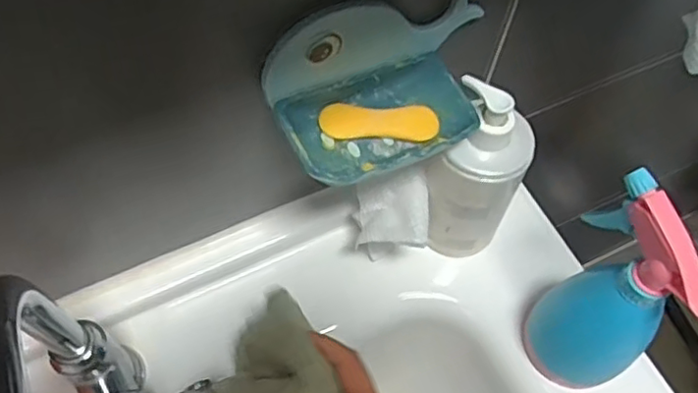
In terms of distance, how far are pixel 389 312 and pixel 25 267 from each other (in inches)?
12.41

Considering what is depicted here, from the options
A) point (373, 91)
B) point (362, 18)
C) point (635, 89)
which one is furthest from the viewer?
point (635, 89)

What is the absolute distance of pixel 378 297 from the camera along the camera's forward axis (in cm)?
56.0

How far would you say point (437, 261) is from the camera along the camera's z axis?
56.8 centimetres

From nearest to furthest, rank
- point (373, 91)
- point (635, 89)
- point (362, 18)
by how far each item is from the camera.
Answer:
point (362, 18) → point (373, 91) → point (635, 89)

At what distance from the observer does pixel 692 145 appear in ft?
4.442

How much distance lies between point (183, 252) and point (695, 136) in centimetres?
118.8

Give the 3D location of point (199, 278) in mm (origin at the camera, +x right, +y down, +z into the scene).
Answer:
(-130, 72, 538)

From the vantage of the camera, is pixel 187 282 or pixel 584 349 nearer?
pixel 584 349

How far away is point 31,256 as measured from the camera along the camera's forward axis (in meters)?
0.521

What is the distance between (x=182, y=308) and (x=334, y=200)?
0.162 metres

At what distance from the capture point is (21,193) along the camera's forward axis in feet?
1.695

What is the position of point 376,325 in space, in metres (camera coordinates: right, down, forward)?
(0.025, 0.117, 0.560)

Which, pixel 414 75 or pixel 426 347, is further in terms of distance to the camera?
pixel 426 347

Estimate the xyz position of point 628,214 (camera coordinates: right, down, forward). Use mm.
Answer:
(173, 12, 389)

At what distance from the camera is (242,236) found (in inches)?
21.76

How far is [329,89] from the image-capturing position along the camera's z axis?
42.9 centimetres

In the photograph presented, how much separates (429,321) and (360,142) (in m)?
0.199

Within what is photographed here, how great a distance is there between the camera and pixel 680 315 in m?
1.076

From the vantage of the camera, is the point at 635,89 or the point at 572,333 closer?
the point at 572,333

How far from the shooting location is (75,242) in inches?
21.48

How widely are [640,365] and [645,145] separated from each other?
106.8cm

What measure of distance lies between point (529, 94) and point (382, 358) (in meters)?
0.395
